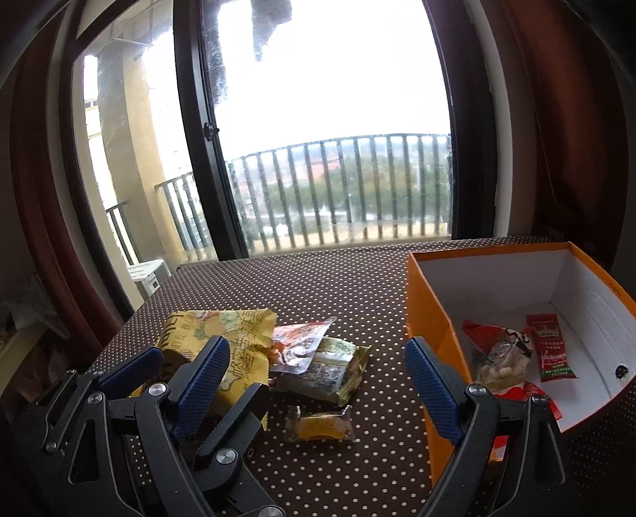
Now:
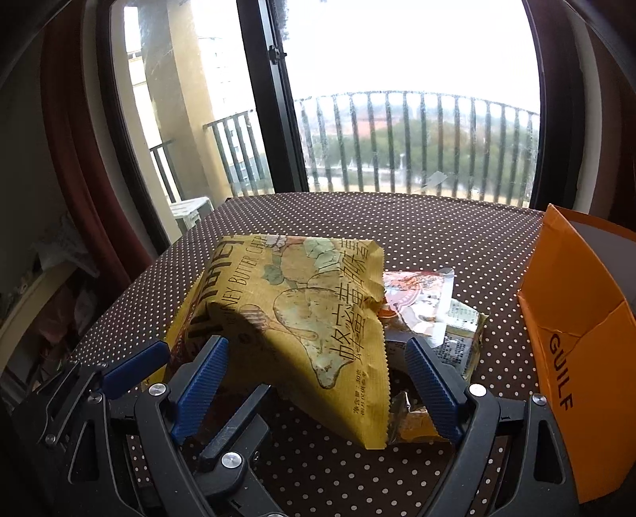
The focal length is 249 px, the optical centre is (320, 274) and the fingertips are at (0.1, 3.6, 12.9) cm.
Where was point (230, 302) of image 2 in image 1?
[175, 348]
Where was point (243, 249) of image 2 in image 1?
[183, 320]
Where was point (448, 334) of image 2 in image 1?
[328, 364]
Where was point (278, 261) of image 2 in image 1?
[203, 326]
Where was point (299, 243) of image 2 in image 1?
[216, 315]
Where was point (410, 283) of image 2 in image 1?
[296, 333]
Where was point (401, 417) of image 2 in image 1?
[296, 422]
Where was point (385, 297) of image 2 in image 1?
[273, 344]
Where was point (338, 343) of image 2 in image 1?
[232, 368]
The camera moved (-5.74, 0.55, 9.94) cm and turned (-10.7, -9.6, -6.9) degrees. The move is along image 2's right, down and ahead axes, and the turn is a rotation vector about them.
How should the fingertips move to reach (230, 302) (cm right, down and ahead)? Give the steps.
Same point in image 1: (175, 348)
Lens distortion: too large to triangulate
Depth ≈ 11.7 cm
Right of the camera ≈ -4.5 cm
Down from the camera ≈ 1.4 cm
From the fingertips = (right, down, depth) - fingertips = (-4.5, 1.4, 11.7) - (0.1, 3.6, 12.9) = (-4.6, -2.2, -1.2) cm
Is that point where the fingertips would close? no
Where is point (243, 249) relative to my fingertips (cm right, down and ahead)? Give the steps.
Same point in image 1: (183, 320)
Lens distortion: too large to triangulate
Depth ≈ 15.4 cm
Right of the camera = (x - centre x) · depth / focal length = (243 - 320) · 15.4 / 249 = -4.8 cm
Down from the camera = (y - centre y) · depth / focal length = (249 - 274) · 15.4 / 249 = -1.5 cm
From the fingertips = (right, down, depth) - fingertips = (-4.8, -1.5, 15.4) - (0.1, 3.6, 12.9) = (-4.9, -5.1, 2.5) cm
Is that point where the fingertips would close? no
